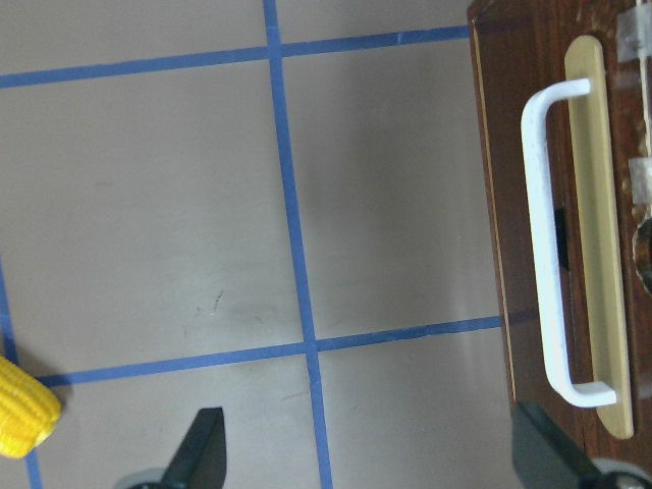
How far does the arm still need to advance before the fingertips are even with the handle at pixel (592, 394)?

The fingertips would draw level with the handle at pixel (592, 394) after a forward move of 8.4 cm.

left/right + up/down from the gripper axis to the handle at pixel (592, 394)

The alignment correction needed for the handle at pixel (592, 394) in the gripper's own frame is 12.4 cm right and 2.9 cm down.

